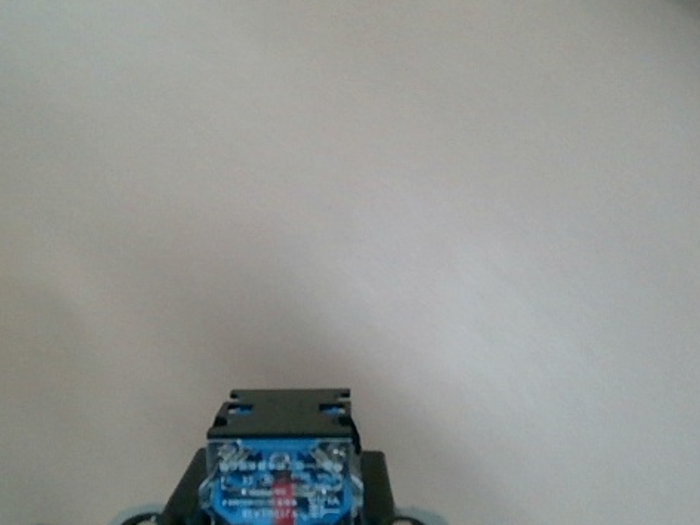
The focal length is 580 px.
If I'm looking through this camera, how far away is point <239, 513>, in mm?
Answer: 124 millimeters
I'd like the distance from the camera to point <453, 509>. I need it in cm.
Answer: 35.7 centimeters
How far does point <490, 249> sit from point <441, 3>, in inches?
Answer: 6.6 inches
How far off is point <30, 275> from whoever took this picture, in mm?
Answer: 393 millimeters
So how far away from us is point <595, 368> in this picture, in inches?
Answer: 14.1 inches
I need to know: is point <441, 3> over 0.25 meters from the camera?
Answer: yes
